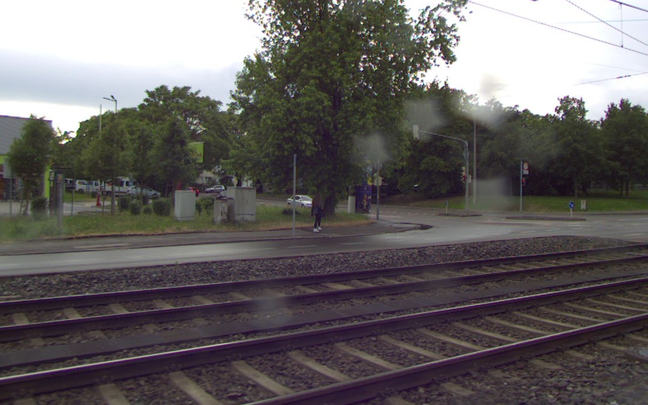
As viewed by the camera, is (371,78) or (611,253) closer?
(611,253)

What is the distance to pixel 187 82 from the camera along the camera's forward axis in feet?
220

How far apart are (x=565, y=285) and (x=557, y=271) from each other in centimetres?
212

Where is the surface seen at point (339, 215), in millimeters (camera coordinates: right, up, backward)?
(734, -620, -26630)

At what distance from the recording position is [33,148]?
22092 mm

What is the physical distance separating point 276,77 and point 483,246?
12.7 meters

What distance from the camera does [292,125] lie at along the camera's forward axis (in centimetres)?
2383

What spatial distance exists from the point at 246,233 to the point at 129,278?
10.5m

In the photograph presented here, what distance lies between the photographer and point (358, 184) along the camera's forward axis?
32.3 meters

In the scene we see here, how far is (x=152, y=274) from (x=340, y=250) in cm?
472

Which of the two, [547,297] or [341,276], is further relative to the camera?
[341,276]

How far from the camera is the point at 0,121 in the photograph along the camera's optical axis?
46218 millimetres

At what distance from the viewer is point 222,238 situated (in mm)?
17878

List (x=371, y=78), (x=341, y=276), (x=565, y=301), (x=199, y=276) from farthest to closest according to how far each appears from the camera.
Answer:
(x=371, y=78), (x=341, y=276), (x=199, y=276), (x=565, y=301)

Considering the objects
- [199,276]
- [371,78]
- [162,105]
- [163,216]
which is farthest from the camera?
[162,105]

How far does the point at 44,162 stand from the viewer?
22.8 meters

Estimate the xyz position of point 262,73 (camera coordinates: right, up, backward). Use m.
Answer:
(-2.82, 5.67, -24.09)

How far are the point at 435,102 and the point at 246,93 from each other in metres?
41.1

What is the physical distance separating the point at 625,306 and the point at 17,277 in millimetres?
9329

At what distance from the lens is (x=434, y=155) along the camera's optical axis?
199 ft

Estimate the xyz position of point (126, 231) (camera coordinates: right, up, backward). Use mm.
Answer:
(-6896, -986, -18001)

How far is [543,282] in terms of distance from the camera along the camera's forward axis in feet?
32.5

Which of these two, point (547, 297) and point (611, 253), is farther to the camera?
point (611, 253)
